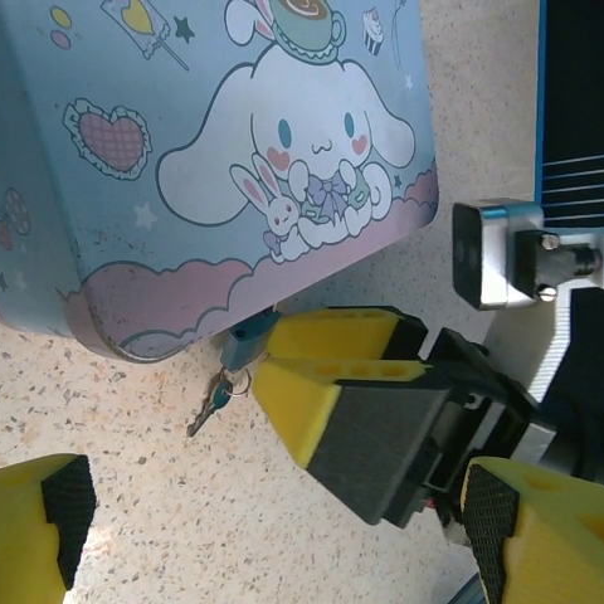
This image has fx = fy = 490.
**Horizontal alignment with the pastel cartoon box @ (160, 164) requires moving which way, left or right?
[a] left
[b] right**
[a] left

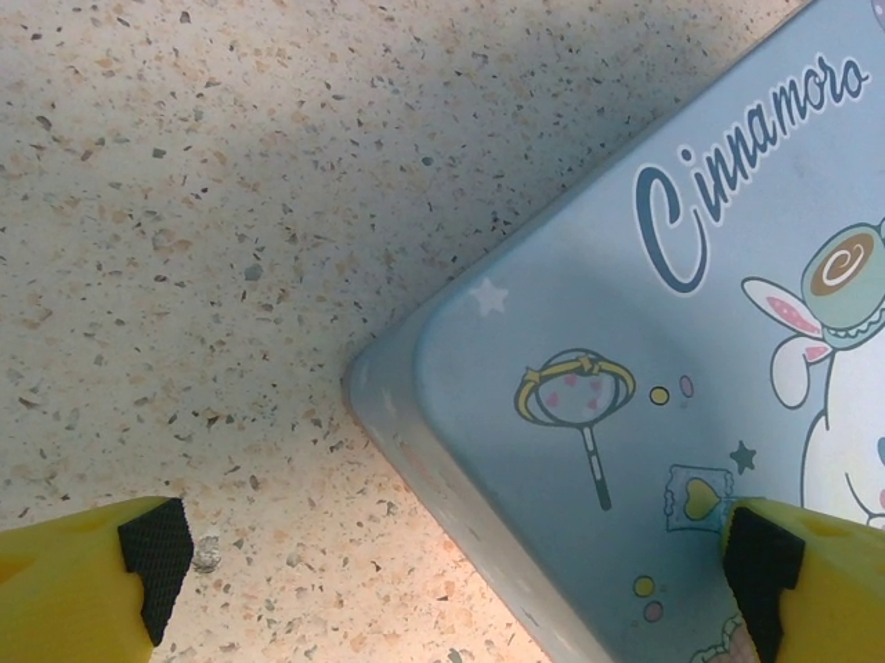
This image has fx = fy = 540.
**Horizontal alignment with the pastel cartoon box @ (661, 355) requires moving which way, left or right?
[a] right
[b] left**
[a] right

